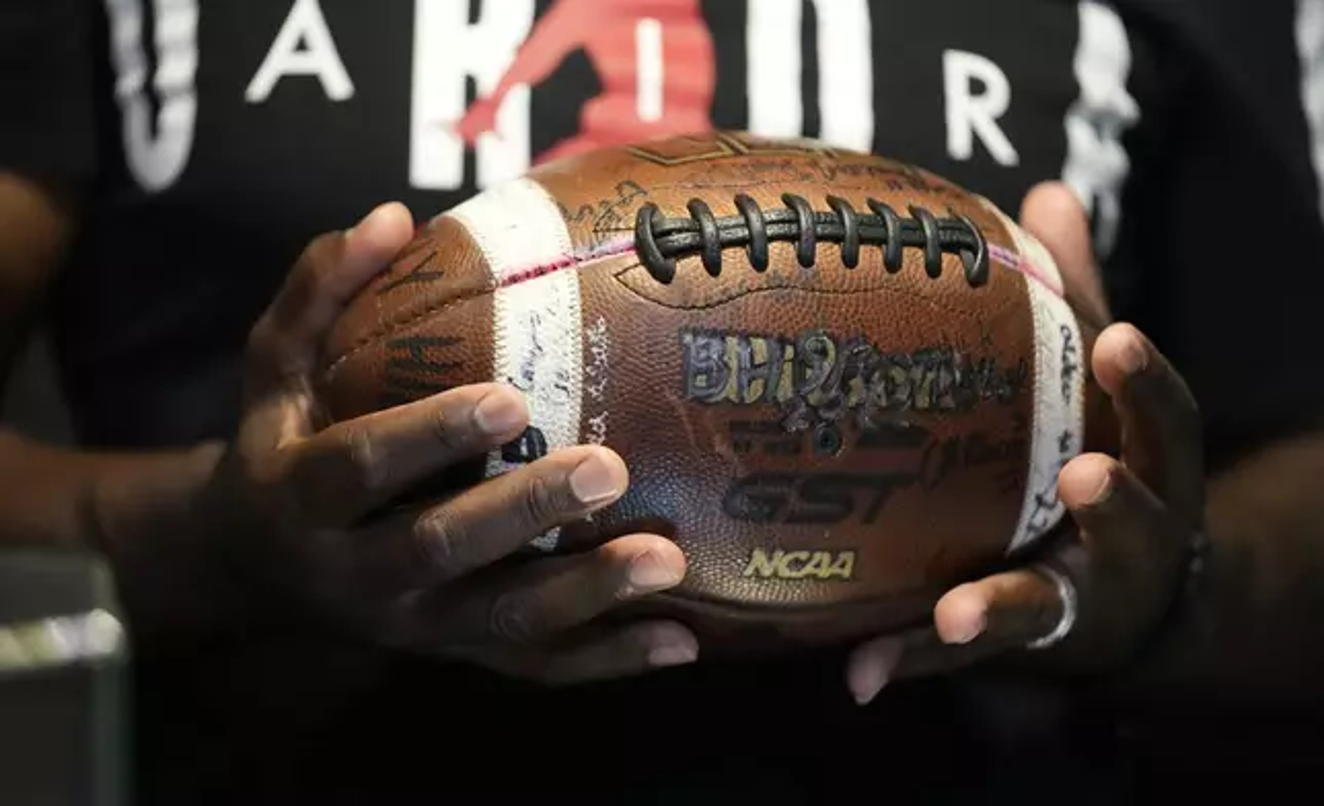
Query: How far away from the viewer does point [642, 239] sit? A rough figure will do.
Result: 80 centimeters.
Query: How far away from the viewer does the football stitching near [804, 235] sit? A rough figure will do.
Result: 81 centimeters.
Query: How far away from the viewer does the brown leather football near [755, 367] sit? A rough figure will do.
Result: 79 centimeters.
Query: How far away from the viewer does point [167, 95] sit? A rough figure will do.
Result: 97 centimeters.
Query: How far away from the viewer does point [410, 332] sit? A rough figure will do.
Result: 81 centimeters.
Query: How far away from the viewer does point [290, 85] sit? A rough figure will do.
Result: 96 centimeters.
